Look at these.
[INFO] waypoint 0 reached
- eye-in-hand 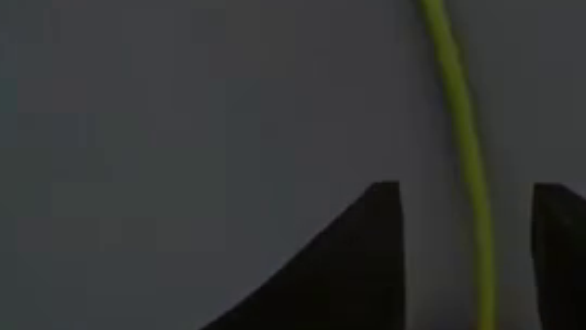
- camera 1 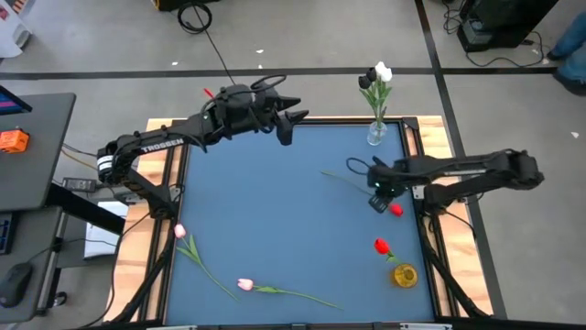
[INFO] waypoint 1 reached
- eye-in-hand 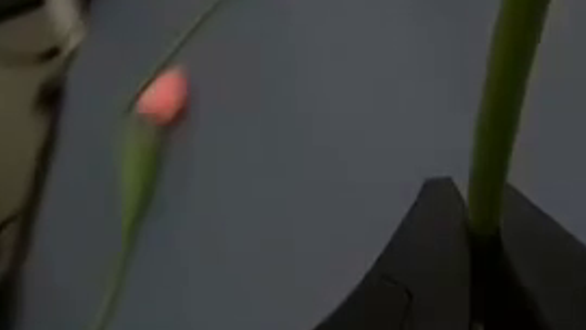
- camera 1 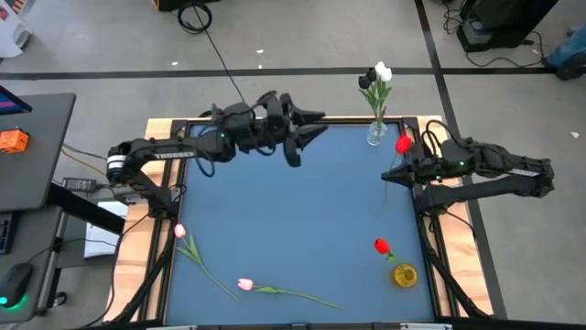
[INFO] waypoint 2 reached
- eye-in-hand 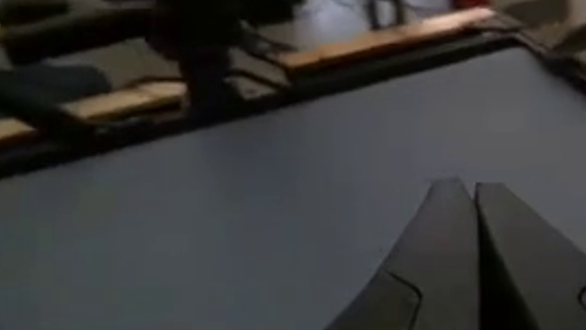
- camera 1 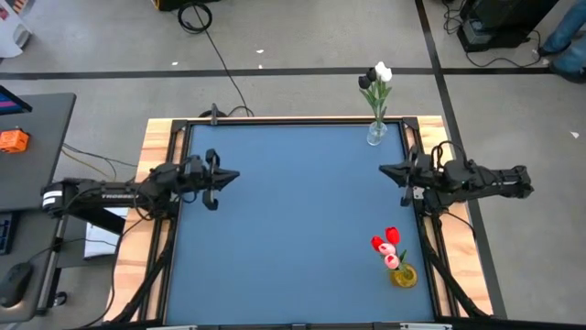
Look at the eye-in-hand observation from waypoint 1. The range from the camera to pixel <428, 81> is 20.7 inches.
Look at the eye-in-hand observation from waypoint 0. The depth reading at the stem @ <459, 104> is 6.0 inches.
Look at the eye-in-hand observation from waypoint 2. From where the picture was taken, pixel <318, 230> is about 22.5 inches away.
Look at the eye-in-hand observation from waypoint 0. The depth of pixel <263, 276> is 6.8 inches.
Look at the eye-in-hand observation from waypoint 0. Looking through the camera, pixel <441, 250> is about 6.6 inches away.
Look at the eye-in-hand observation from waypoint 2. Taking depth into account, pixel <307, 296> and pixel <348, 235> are 2.8 inches apart.
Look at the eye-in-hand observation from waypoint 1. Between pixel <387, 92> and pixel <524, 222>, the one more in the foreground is pixel <524, 222>.
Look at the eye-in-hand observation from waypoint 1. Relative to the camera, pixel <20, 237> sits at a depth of 23.9 inches.
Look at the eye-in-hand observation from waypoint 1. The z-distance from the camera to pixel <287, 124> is 22.1 inches.
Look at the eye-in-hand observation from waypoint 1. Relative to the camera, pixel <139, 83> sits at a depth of 26.5 inches.
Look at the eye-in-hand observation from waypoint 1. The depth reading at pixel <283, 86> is 23.3 inches.
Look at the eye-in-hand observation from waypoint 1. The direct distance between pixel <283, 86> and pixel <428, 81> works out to 5.1 inches.
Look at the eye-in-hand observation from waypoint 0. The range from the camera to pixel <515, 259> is 6.5 inches.
